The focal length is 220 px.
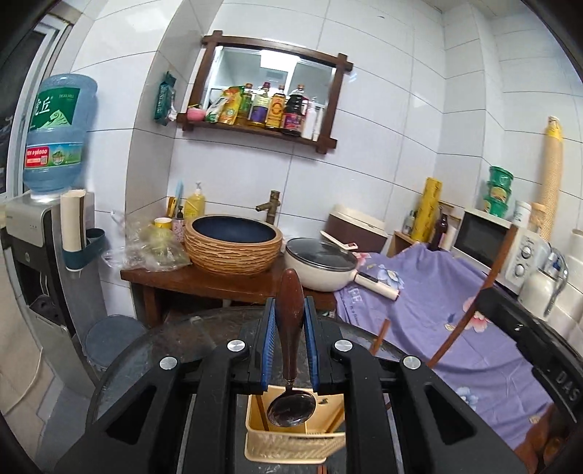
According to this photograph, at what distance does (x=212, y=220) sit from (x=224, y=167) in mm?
272

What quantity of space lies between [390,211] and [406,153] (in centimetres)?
36.2

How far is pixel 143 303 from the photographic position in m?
0.79

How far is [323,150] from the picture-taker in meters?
1.00

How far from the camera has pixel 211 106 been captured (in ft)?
2.71

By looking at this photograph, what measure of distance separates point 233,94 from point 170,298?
0.93 m

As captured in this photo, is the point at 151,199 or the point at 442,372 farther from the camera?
the point at 151,199

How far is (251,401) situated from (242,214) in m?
0.96

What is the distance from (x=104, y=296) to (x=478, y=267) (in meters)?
1.64

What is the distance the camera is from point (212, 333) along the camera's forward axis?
0.51 meters

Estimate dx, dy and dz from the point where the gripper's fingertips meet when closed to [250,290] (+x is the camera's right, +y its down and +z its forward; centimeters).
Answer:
(-13.5, 11.5, 59.8)

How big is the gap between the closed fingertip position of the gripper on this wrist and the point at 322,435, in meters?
0.19

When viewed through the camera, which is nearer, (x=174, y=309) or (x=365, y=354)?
(x=365, y=354)

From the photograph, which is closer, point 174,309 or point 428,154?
point 174,309

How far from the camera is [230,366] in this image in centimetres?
6.9

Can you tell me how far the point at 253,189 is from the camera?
41.68 inches

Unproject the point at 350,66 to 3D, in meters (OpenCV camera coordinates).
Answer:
(0.306, -0.925, 0.850)

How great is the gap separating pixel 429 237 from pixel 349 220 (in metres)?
0.51

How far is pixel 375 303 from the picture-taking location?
2.522 feet

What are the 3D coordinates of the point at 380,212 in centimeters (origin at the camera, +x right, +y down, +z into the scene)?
(51.4, -19.1, 120.1)

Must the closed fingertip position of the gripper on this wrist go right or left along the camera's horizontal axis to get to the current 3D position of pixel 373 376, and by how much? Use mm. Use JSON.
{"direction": "right", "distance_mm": 27}

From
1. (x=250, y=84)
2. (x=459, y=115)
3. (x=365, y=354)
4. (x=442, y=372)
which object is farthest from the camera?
(x=459, y=115)

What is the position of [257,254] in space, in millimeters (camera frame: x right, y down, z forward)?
(-113, 29, 735)

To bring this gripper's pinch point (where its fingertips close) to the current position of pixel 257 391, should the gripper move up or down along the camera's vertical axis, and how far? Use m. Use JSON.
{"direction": "down", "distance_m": 0.017}

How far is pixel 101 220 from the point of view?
1.979 feet

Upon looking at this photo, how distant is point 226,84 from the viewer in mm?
862

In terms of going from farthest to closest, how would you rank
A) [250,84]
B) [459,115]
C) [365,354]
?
[459,115], [250,84], [365,354]
